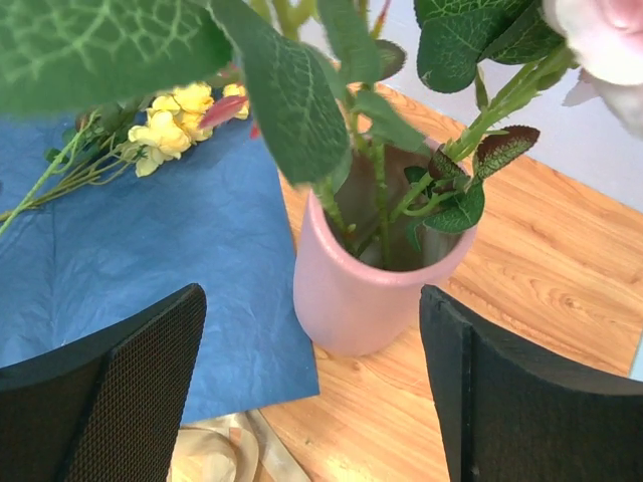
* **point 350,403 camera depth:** 44.6 centimetres
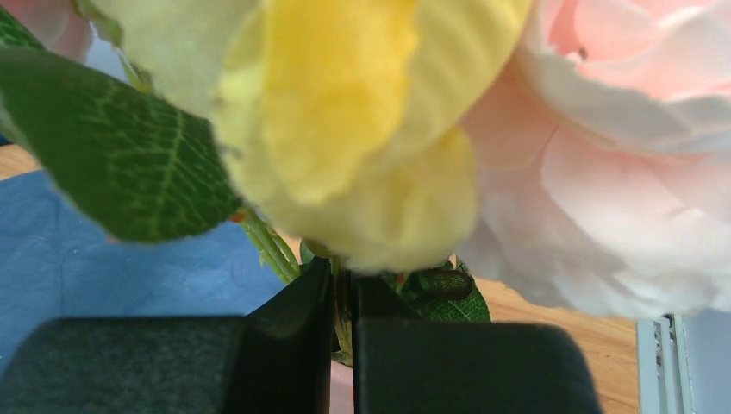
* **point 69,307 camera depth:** 44.8 centimetres
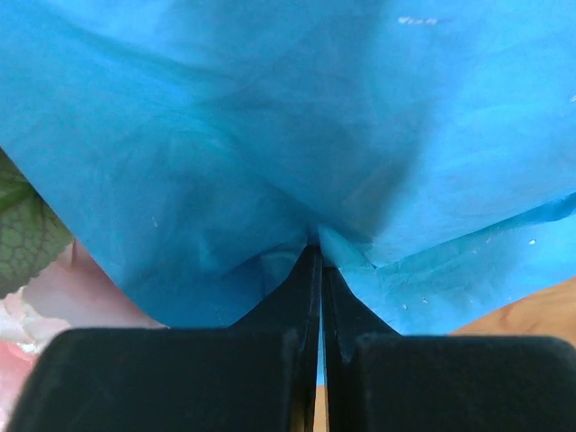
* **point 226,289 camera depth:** 14.3 centimetres
